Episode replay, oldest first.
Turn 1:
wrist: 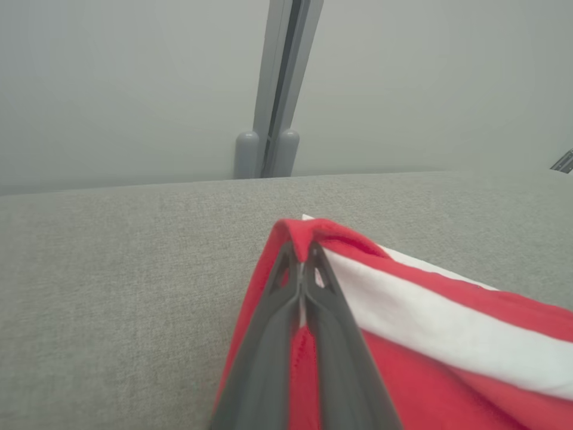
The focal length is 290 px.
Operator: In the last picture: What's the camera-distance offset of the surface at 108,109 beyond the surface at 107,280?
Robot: Roughly 206 mm
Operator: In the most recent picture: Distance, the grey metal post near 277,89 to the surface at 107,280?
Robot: Roughly 361 mm
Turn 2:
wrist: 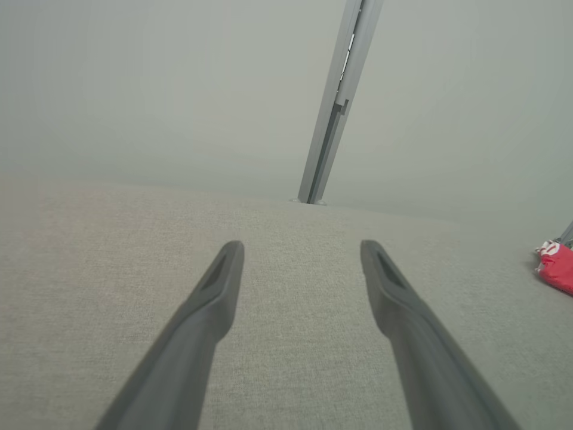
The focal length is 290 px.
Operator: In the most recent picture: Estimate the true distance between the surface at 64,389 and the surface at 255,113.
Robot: Roughly 533 mm
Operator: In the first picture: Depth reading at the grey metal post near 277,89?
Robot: Roughly 433 mm
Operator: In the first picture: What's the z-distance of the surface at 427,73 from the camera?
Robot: Roughly 461 mm
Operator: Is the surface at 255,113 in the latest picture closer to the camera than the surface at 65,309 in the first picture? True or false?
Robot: False
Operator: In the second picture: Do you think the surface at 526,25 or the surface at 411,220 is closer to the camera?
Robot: The surface at 411,220
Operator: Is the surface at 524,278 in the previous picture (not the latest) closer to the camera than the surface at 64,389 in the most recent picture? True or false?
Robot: False
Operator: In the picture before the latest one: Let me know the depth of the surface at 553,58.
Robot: Roughly 495 mm
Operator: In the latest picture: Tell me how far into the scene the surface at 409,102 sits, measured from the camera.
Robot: Roughly 647 mm
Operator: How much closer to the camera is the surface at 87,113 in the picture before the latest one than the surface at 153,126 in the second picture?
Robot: 228 mm
